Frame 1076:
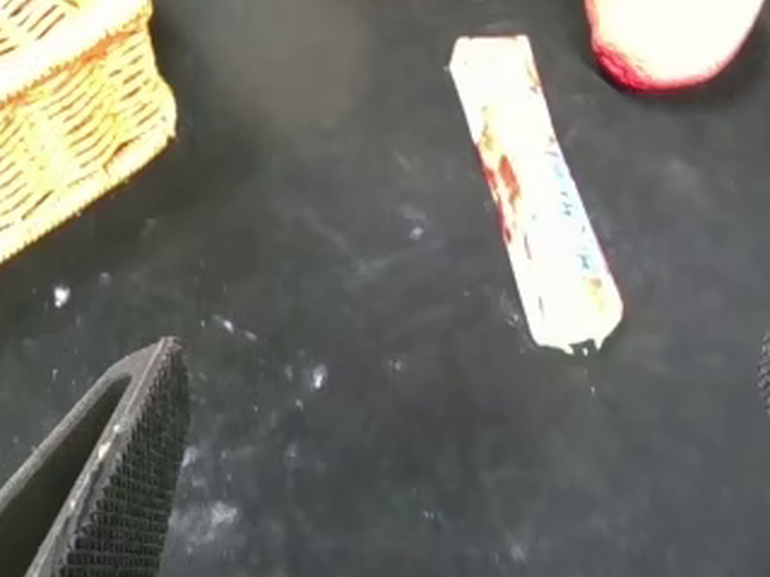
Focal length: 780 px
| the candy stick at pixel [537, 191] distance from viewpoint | 11.0 inches |
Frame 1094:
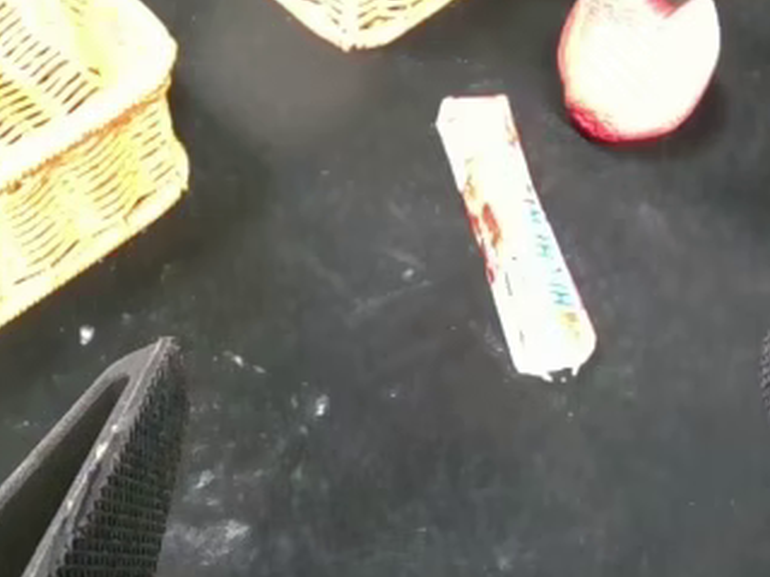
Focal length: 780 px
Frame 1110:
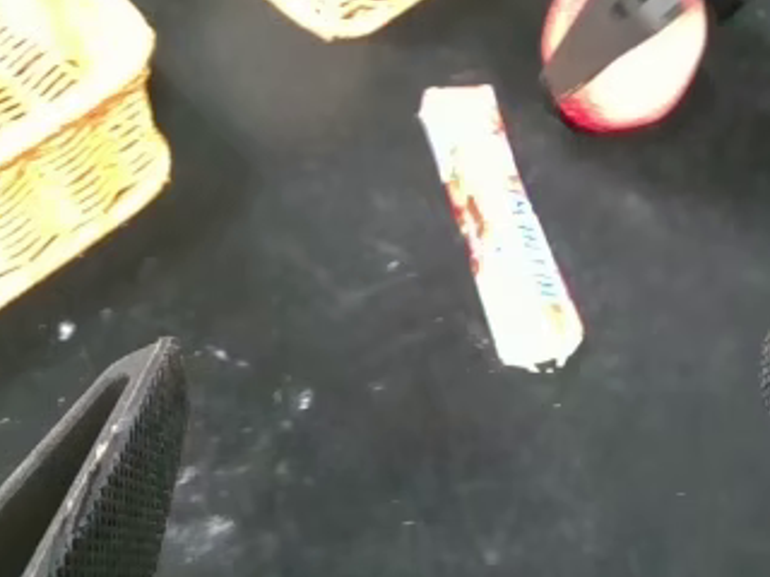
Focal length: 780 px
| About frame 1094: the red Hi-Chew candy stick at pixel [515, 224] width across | 1.1 inches |
